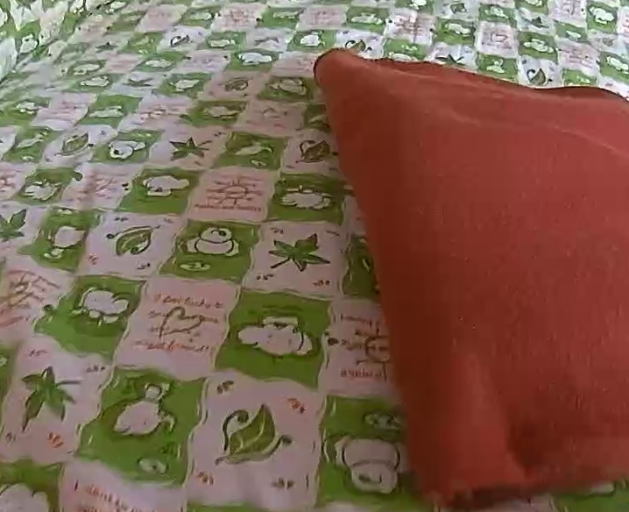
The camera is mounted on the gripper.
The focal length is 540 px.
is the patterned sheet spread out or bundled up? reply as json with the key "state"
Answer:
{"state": "spread out"}
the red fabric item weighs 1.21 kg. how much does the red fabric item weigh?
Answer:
the red fabric item weighs 1.21 kg.
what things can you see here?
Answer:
there's a plain red fabric item lying on a green and white patterned sheet.
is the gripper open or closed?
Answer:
can't tell, no gripper in view
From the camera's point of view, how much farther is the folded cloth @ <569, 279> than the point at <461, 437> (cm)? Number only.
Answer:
3.7
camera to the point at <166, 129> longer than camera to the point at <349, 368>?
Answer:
Yes.
